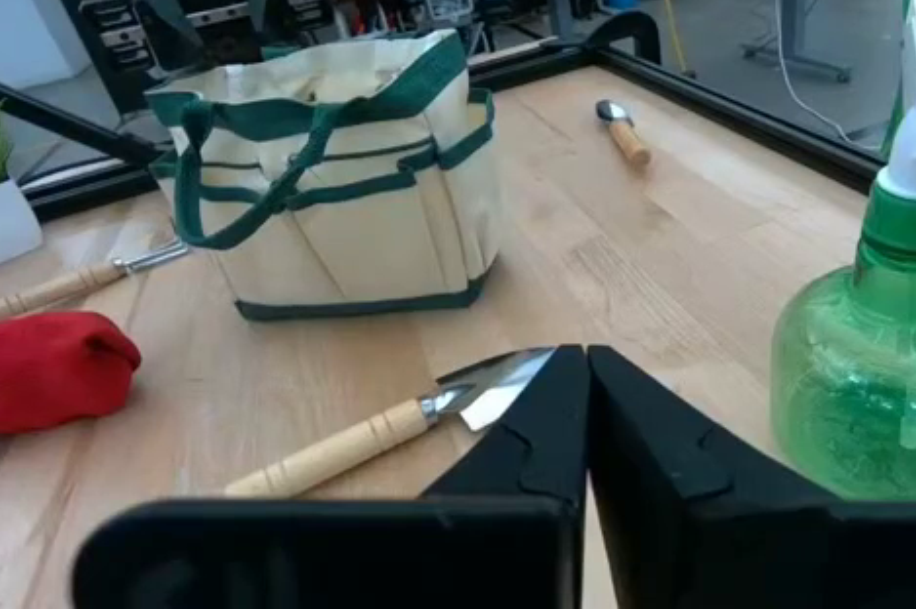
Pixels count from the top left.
Turn this photo upside down. Is the green spray bottle @ [903, 346] then to the right or left of the gripper?
left

For 'the gripper does not have the green spray bottle @ [903, 346] on its ___ side' to be inaccurate in the camera view, which word goes in the blank, left or right?
right

If I tell someone to run a cable straight from the camera to one object, which needs more cable, the green spray bottle @ [903, 346] or the wooden-handled trowel @ [479, 391]?
the wooden-handled trowel

Suppose a lens blur is added that grows stronger with distance from the camera. Which of the green spray bottle @ [903, 346] or the wooden-handled trowel @ [479, 391] would be more blurred?
the wooden-handled trowel

